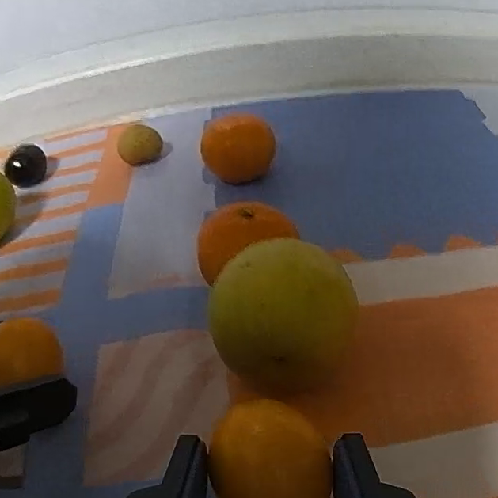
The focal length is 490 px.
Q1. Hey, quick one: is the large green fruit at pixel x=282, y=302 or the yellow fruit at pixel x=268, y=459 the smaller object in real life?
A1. yellow fruit

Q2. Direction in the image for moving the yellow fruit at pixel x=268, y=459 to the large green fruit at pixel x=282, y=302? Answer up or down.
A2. up

